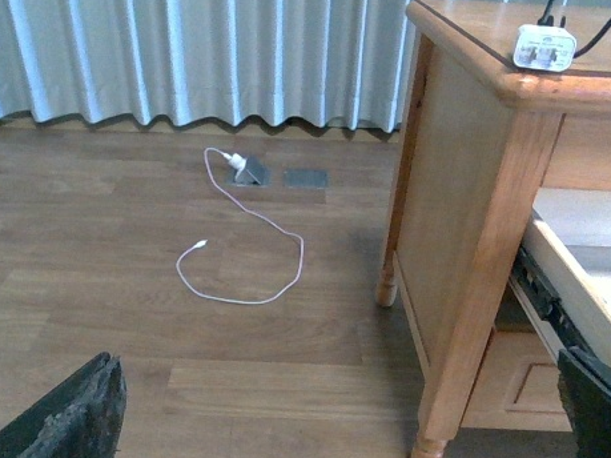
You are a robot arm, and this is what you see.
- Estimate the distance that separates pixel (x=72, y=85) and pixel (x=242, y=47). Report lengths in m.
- approx 0.58 m
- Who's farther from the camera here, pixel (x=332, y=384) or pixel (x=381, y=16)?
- I think pixel (x=381, y=16).
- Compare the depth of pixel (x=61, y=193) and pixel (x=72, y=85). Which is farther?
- Pixel (x=72, y=85), by depth.
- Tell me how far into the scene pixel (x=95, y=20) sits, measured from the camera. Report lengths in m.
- Approximately 1.64 m.
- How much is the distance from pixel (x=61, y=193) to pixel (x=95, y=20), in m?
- 0.60 m or so.
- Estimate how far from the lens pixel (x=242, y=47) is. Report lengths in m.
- Close to 1.74 m.
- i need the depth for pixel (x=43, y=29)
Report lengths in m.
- Somewhere near 1.65 m.
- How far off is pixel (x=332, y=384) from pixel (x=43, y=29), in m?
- Around 1.47 m, point to point.
